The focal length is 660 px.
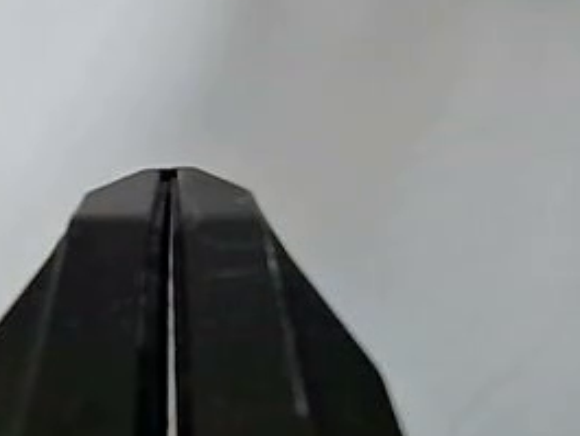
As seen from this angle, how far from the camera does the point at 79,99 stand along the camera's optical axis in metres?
0.126

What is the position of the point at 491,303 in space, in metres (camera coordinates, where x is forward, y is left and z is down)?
(0.102, -0.027, 0.011)

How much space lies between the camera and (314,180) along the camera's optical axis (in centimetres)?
11.1

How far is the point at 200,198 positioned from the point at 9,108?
0.073m

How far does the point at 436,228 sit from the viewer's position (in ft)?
0.347

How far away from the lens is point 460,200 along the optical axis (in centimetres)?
10.6

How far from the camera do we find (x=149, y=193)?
8.1 centimetres

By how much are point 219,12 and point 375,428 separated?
85mm

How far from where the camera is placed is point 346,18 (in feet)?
0.377

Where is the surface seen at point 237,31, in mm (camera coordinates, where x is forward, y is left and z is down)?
(120, 9, -34)

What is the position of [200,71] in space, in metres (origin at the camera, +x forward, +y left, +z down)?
(0.120, 0.016, -0.027)

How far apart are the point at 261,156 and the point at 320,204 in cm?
1.3

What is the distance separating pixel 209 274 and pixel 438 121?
0.056 metres

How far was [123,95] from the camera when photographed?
0.123 metres

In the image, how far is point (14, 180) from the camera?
0.125 m

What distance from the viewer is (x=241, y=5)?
0.121 metres
